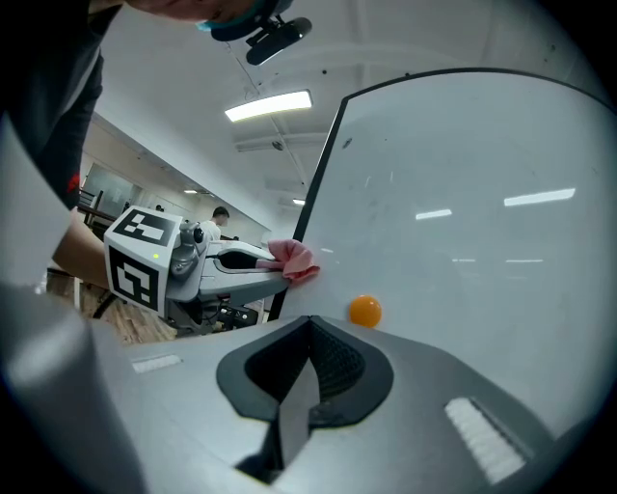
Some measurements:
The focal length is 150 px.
Estimate how far from the lens the spot at (370, 248) is. (Unit: millimeters) No need to be exact.
Answer: 158 mm or so.
depth of the spot at (425, 170)
(Unit: millimeters) No need to be exact.
Answer: Its depth is about 136 mm.
What depth does the camera see the spot at (338, 235) at, in millimeters? No need to be exact.
Answer: Around 189 mm.
From this vantage point, how far off is the spot at (387, 260), in millimeters? No need to be exact.
Answer: I'd say 143 mm.
Which is closer to where the photo was taken from, the spot at (203, 306) or the spot at (329, 304)?
Answer: The spot at (203, 306) sits closer.
Please tell me the depth of the spot at (216, 156) as seen from the camera. (Unit: millimeters) No need to be exact.
Answer: Estimated at 2521 mm.
Straight-line distance, the spot at (425, 170) to the spot at (338, 235), in millimeters? No need to be exact.
Answer: Around 137 mm, point to point.
